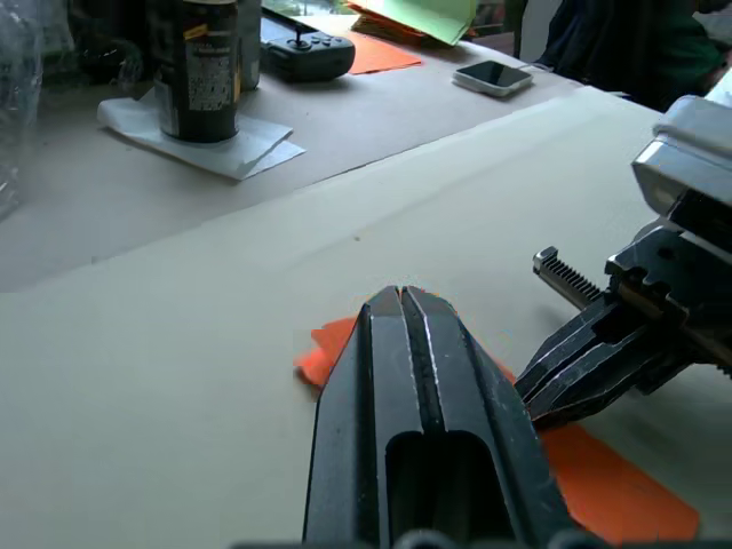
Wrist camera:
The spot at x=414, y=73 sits 55 centimetres from the camera.
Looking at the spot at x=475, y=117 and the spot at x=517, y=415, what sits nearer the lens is the spot at x=517, y=415.
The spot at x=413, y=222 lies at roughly 29 centimetres from the camera.
